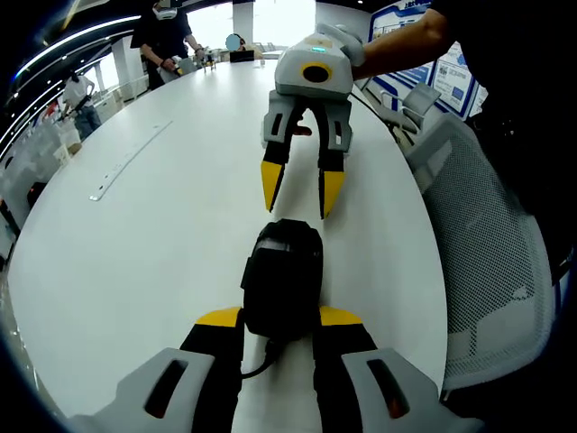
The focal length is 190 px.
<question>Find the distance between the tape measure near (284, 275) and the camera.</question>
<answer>Approx. 98 millimeters</answer>
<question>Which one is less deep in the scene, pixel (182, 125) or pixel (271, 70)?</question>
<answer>Pixel (182, 125)</answer>
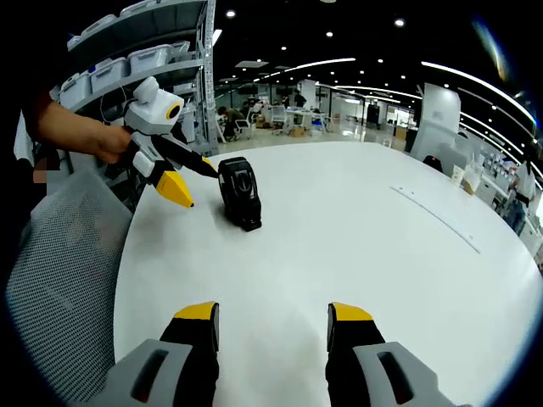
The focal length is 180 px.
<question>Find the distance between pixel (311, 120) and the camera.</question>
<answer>Approx. 4328 millimeters</answer>
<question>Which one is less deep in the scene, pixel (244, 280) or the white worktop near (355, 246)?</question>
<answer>Pixel (244, 280)</answer>
